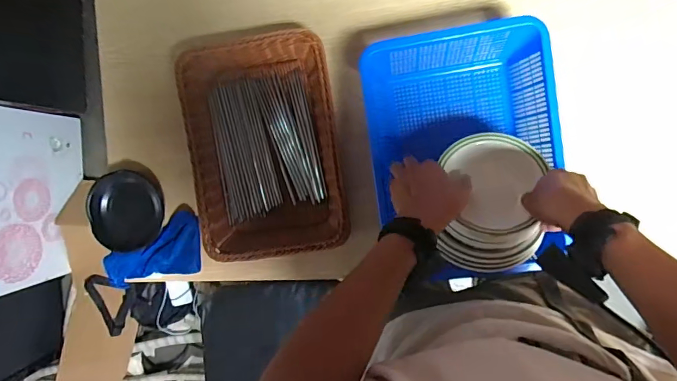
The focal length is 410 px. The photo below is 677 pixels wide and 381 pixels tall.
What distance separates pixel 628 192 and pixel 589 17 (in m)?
0.322

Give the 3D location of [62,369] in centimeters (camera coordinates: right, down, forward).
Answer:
(-104.3, 67.6, 156.9)

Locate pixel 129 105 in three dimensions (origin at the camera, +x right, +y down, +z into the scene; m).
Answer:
(-0.376, -0.152, 0.744)

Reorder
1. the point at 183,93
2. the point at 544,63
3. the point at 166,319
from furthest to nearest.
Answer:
1. the point at 166,319
2. the point at 183,93
3. the point at 544,63

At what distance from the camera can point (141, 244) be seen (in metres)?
0.775

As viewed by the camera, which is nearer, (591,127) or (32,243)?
(591,127)

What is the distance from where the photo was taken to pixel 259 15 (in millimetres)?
708

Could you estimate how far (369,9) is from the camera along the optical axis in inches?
27.20

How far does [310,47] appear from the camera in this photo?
2.098ft

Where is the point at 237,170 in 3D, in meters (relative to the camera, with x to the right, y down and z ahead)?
(-0.169, -0.034, 0.690)

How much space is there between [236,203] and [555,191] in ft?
1.554

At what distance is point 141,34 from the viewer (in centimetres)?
73.9

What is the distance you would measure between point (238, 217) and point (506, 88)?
1.573ft

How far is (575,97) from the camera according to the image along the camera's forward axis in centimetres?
77.0

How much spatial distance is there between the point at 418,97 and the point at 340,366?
452 mm

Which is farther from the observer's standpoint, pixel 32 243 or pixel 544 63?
pixel 32 243

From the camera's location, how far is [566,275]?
0.430m

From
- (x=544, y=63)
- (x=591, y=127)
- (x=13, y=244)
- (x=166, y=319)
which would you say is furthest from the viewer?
(x=166, y=319)

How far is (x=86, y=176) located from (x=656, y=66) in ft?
5.528

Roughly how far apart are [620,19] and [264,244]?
0.711 m

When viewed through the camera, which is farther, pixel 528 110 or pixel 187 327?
pixel 187 327

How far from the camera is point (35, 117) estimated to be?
4.250 feet

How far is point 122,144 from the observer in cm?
74.3
